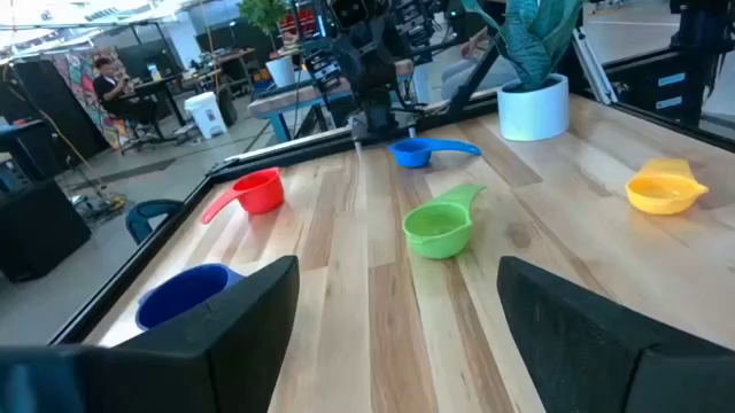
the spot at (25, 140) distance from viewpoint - 125.9 in
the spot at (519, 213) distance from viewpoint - 15.8 in
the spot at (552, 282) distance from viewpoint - 3.5 in
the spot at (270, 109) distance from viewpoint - 68.2 in
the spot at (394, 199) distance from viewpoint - 20.0 in
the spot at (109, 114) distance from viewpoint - 170.1 in
